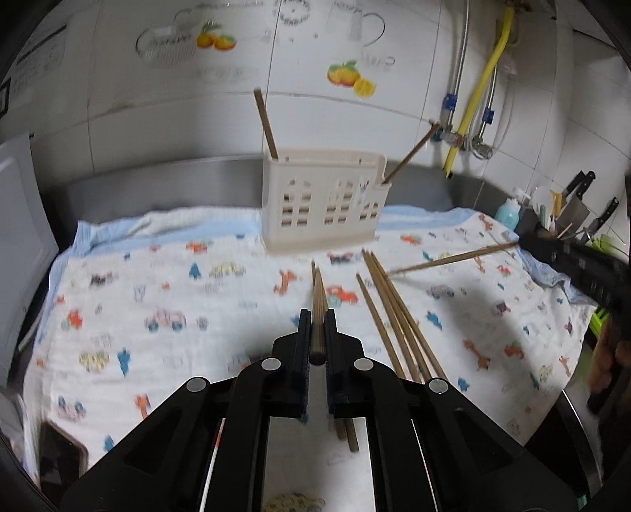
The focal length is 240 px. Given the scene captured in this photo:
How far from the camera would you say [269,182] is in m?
0.285

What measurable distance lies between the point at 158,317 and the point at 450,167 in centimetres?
66.7

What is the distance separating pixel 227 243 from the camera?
35.8cm

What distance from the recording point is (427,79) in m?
0.378

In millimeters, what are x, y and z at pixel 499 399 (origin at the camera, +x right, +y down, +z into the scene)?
(218, 175, 191)

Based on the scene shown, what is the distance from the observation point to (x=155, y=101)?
0.263 m

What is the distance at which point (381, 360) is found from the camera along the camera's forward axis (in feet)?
0.777

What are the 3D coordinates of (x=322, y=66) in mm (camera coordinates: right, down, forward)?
(7, -321, 321)

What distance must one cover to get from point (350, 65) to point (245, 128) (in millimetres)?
219

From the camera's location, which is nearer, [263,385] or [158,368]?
[263,385]

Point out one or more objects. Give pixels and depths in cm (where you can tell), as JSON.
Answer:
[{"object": "blue bottle", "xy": [507, 209], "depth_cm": 48.4}, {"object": "cream holder", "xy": [322, 211], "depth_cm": 33.1}, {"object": "wooden chopstick", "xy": [318, 311]}, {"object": "yellow hose", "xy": [477, 91], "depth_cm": 37.0}, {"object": "printed cloth", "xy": [158, 315], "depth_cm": 23.3}]

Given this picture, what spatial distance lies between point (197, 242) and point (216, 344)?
0.611 feet

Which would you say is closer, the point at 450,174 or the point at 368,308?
the point at 368,308

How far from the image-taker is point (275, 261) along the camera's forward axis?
0.340 meters

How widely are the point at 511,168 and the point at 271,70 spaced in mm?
667

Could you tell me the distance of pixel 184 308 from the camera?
24.9 cm

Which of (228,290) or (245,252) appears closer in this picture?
(228,290)

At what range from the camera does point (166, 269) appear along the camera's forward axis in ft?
0.959
